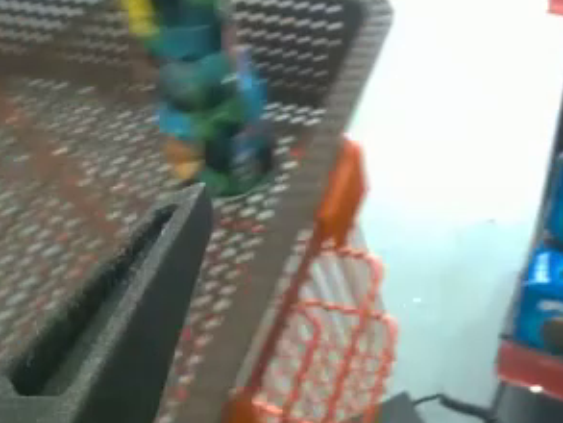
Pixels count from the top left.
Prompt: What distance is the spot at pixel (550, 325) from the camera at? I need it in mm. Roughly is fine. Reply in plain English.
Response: It's about 549 millimetres away.

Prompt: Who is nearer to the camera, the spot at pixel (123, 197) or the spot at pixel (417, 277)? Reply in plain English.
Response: That would be the spot at pixel (123, 197).

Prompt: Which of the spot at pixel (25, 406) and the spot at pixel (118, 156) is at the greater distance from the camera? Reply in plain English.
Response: My answer is the spot at pixel (118, 156).

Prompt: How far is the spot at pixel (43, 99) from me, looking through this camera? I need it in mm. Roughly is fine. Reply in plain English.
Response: The spot at pixel (43, 99) sits about 485 millimetres away.

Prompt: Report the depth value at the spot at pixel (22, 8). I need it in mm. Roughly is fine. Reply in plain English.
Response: Looks like 482 millimetres.

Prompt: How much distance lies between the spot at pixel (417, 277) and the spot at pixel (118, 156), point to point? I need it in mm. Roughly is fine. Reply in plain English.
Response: Around 905 millimetres.

